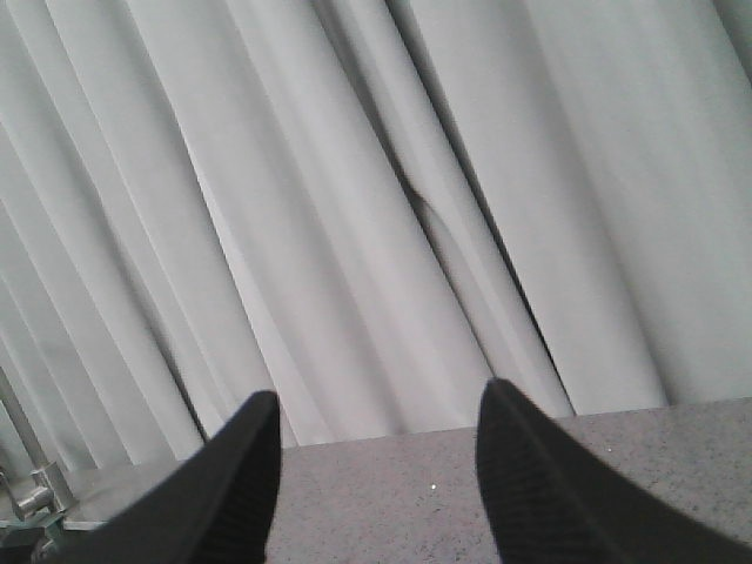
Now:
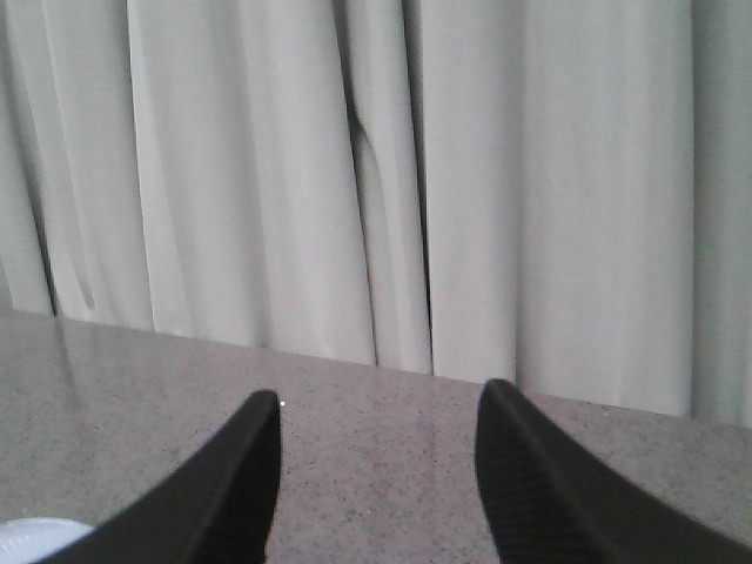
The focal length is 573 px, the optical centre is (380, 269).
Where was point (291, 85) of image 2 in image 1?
[346, 185]
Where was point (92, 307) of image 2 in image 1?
hidden
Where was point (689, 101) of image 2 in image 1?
[735, 58]
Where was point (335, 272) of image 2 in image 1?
[442, 340]
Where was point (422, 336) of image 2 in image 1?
[549, 378]
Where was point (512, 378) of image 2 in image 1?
[662, 395]
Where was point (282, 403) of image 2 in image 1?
[433, 487]
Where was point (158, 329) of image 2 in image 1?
[301, 443]
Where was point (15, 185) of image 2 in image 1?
[149, 350]
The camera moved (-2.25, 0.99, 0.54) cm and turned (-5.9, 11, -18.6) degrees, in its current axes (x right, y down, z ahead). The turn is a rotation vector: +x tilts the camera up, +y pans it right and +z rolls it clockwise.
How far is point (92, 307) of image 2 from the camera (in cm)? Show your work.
Same point in image 1: hidden, so can't triangulate
Depth ~ 91.9 cm
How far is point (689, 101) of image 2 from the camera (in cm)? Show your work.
Same point in image 1: (735, 58)
Lens distortion: small
Without the rotation = (735, 58) rotated by (5.9, -11, 18.6) degrees = (660, 116)
Disparity in x = 660 - 689 = -29 px
Pixels from centre = 660 - 380 = 280 px
Depth = (focal length * move right - pixels from centre * move ahead) / disparity = (573 * (-2.25) - 280 * 0.54) / (-29) = (-1289.25 - 151.2) / (-29) = -1440.45 / (-29) = 49.7 cm
